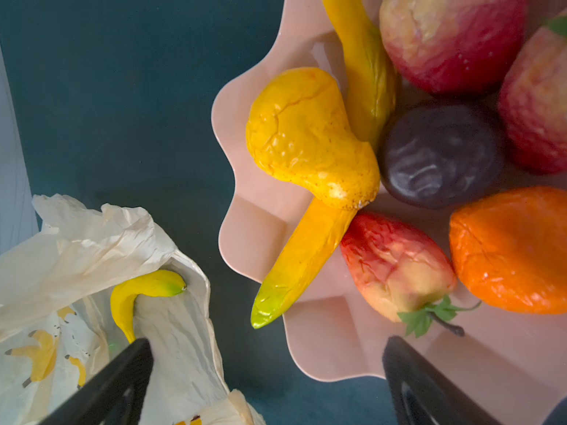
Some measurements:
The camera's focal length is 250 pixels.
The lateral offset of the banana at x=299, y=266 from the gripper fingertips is 3 centimetres right.
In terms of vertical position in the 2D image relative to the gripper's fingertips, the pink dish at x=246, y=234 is further up.
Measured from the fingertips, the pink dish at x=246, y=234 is 11 centimetres away.
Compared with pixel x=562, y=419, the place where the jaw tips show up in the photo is higher.
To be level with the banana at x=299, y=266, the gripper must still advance 7 centimetres.
